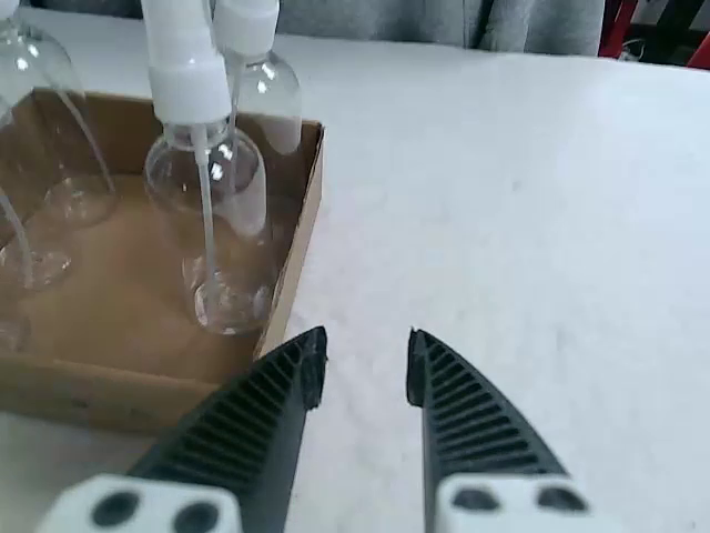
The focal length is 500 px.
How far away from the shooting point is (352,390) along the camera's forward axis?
9.03 inches

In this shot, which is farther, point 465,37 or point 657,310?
point 465,37

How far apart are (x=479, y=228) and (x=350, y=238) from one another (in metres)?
0.080

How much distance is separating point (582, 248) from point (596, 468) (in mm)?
131

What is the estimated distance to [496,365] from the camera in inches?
9.55

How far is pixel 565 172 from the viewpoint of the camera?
345 mm

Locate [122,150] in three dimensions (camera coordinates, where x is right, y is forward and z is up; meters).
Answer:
(-0.145, 0.300, 0.070)

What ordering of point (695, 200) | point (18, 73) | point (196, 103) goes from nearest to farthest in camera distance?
1. point (196, 103)
2. point (18, 73)
3. point (695, 200)

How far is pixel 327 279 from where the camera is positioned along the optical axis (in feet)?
0.889

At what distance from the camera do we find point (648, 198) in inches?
13.09

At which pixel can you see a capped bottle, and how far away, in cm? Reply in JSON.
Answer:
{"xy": [212, 212], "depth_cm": 18.8}

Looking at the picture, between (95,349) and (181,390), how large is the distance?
0.311ft

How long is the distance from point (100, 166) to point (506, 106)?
0.292 metres

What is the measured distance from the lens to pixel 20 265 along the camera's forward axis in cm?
26.5

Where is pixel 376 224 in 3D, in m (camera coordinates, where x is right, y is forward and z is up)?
(0.007, 0.300, 0.025)

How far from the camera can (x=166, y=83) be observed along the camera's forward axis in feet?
0.494

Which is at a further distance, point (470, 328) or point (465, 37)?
point (465, 37)

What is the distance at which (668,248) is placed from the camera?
11.88 inches
